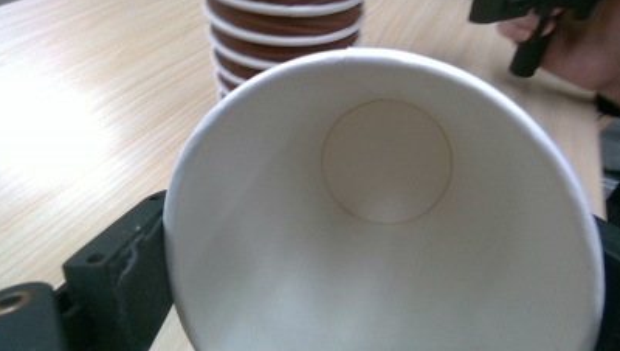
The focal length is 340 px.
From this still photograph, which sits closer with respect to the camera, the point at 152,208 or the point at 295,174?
the point at 152,208

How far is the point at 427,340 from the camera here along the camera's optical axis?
0.255 ft

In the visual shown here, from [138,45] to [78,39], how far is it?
0.199 ft

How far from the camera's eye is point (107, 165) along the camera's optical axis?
23.3 centimetres

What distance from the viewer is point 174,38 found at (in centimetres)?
35.5

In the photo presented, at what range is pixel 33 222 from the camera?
0.199m

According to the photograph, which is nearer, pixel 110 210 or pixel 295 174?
pixel 295 174

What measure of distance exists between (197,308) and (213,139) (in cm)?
3.7

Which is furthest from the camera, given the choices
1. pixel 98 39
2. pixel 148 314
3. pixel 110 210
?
pixel 98 39

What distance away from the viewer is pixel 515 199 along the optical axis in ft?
0.215

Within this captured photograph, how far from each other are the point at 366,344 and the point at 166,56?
1.084 ft

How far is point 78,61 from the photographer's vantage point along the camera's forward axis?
315 millimetres

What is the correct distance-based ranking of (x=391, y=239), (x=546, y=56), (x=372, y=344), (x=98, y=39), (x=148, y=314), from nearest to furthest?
(x=148, y=314)
(x=372, y=344)
(x=391, y=239)
(x=546, y=56)
(x=98, y=39)

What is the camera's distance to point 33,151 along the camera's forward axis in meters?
0.236

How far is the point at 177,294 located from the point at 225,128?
0.036 m

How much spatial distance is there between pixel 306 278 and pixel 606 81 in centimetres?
34.0

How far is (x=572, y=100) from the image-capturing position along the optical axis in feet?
1.063

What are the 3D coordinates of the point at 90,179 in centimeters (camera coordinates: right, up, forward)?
(-14.5, -0.3, 22.3)

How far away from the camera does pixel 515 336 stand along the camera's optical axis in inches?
2.51

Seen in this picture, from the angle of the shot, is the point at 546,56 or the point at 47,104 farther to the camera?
the point at 546,56

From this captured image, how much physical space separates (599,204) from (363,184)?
0.245 metres

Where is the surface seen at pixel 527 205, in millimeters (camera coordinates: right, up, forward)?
(41, -6, 62)

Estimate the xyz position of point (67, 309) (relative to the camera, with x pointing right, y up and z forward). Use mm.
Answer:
(-39, -22, 54)
